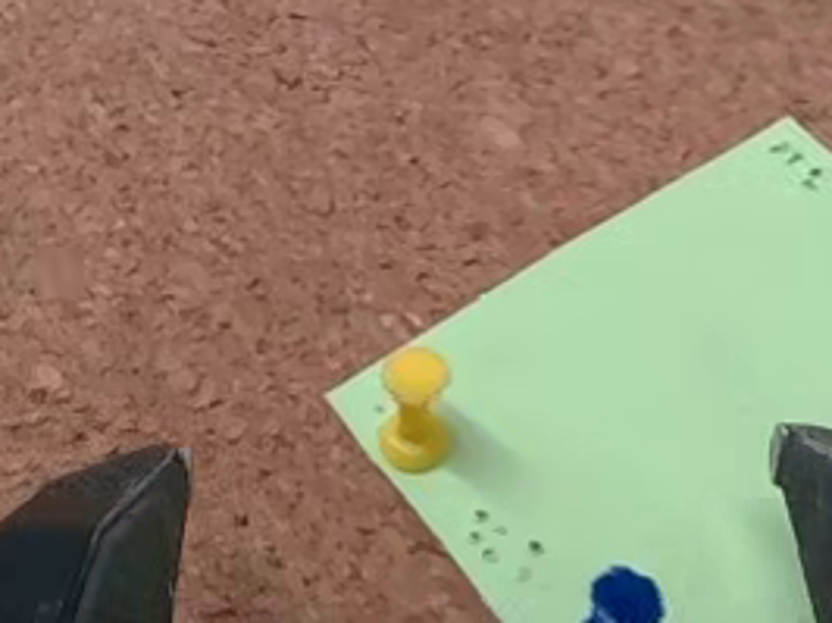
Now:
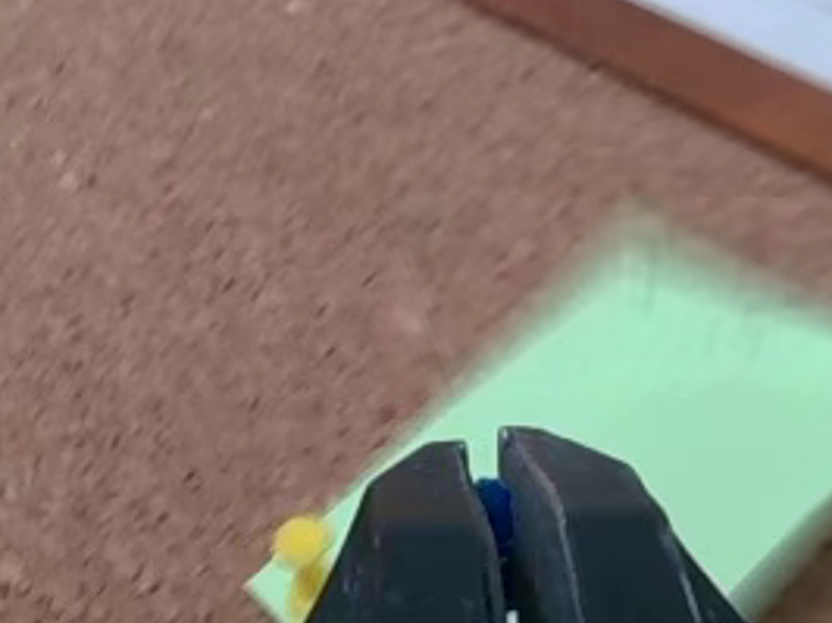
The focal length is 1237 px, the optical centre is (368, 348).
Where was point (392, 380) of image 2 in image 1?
[483, 195]
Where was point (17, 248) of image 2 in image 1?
[52, 29]
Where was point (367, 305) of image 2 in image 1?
[454, 114]
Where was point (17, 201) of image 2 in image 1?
out of view
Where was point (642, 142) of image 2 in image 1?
out of view
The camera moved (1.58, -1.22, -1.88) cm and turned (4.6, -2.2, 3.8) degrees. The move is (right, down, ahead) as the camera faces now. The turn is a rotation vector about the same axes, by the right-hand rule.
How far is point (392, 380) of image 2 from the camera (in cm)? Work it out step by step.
Match in image 1: (483, 195)
Lens distortion: small
Without the rotation = (483, 195) rotated by (-4.6, 2.2, -3.8) degrees = (523, 286)
Parallax in x = 523 − 392 = 131 px
Pixels from centre = 523 − 368 = 155 px
Depth = (focal length × move right − pixels from centre × move ahead) / parallax = (1237 × 1.58 − 155 × (-1.88)) / 131 = (1954.46 − (-291.4)) / 131 = 2245.86 / 131 = 17.1 cm
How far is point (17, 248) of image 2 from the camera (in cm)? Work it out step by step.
Match in image 1: (52, 29)
Lens distortion: small
Without the rotation = (52, 29) rotated by (-4.6, 2.2, -3.8) degrees = (90, 155)
Parallax in y = 155 − 248 = -93 px
Pixels from centre = 155 − 348 = -193 px
Depth = (focal length × move down − pixels from centre × move ahead) / parallax = (1237 × (-1.22) − (-193) × (-1.88)) / (-93) = (-1509.14 − 362.84) / (-93) = -1871.98 / (-93) = 20.1 cm
